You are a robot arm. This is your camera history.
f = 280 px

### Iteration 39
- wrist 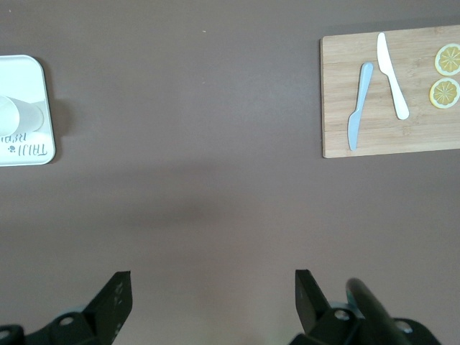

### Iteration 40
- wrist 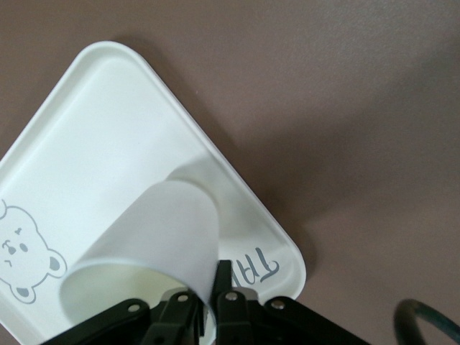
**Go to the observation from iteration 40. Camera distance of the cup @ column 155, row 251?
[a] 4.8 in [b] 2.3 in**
a

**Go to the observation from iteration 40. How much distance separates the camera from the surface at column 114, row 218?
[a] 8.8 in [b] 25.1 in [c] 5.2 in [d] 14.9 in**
a

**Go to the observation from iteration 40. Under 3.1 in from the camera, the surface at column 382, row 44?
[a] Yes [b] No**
b

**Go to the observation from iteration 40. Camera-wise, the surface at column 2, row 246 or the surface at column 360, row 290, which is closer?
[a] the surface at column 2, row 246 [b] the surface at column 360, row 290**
b

